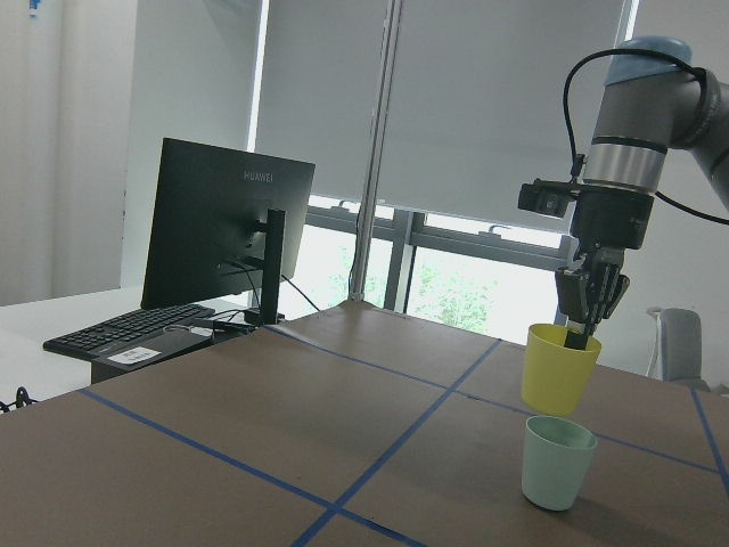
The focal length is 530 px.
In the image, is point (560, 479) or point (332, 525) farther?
point (560, 479)

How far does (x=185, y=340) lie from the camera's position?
1042 mm

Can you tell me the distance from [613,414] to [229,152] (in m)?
0.842

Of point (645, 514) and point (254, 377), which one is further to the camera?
point (254, 377)

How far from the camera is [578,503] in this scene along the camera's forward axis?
60.7cm

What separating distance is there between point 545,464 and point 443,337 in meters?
0.598

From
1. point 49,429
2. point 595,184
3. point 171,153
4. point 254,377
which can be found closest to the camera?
point 595,184

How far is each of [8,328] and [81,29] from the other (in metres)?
1.448

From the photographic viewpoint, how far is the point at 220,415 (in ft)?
2.249

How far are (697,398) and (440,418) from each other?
0.586 m

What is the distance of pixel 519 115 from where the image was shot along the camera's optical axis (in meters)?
2.149

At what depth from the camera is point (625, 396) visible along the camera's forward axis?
97.5 centimetres

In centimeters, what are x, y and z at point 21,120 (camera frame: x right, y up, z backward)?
(-135.4, 61.3, -207.5)

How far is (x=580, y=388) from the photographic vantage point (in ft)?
1.875

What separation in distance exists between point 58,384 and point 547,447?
753 millimetres

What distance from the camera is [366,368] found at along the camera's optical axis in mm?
921

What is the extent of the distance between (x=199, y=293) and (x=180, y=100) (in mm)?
1474

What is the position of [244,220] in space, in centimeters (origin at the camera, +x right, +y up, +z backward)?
(-25.5, 11.7, -112.1)

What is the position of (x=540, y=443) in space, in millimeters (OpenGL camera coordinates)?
(191, -183, -575)

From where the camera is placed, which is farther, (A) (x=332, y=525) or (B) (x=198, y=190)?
(B) (x=198, y=190)

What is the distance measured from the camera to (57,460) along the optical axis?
0.542 metres

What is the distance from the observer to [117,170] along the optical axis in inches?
80.86

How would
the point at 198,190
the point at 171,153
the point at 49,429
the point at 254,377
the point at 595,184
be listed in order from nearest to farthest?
the point at 595,184
the point at 49,429
the point at 254,377
the point at 171,153
the point at 198,190
